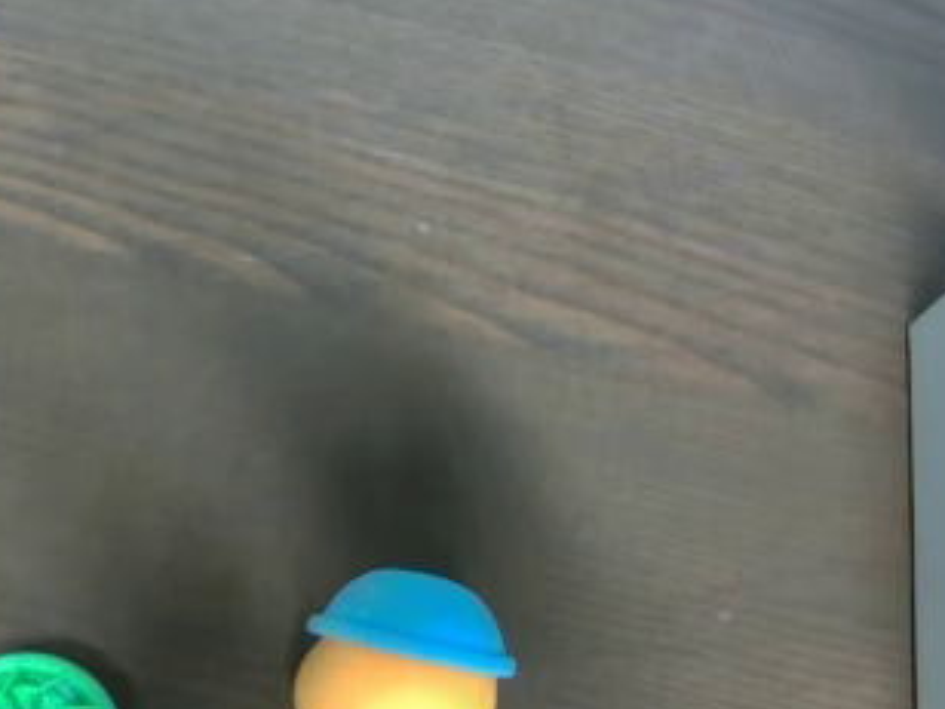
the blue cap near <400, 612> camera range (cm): 25
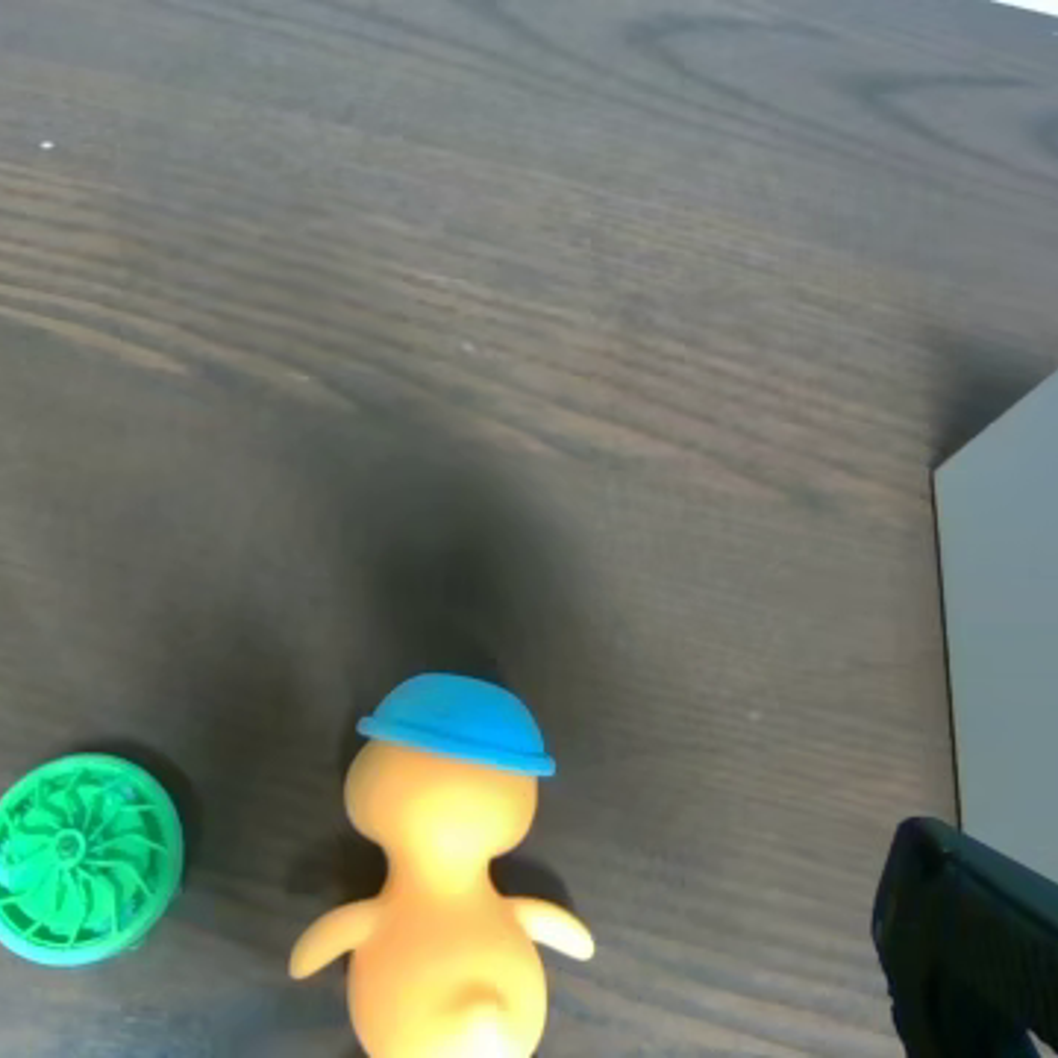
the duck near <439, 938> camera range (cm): 23
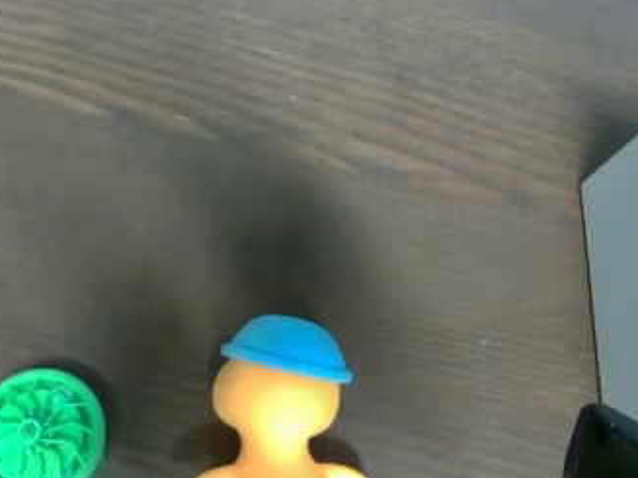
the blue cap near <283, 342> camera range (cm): 25
